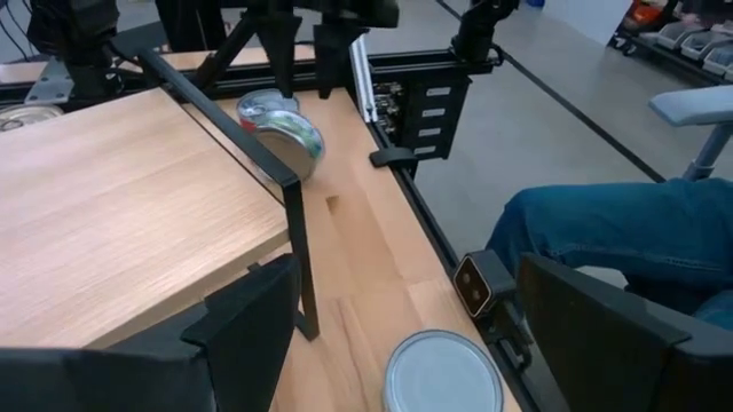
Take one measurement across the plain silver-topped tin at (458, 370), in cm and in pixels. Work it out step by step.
Actual size: about 8.7 cm
Endpoints: (385, 370), (498, 370)
Apparent size = 498 - 385 = 113 px
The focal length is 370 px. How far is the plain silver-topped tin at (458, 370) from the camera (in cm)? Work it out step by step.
Depth = focal length * actual size / apparent size = 370 * 8.7 / 113 = 28.5 cm
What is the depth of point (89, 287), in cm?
17.5
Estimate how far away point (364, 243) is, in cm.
39.3
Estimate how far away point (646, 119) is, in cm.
216.7
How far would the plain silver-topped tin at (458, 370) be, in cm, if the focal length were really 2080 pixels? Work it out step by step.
Depth = focal length * actual size / apparent size = 2080 * 8.7 / 113 = 160.1 cm
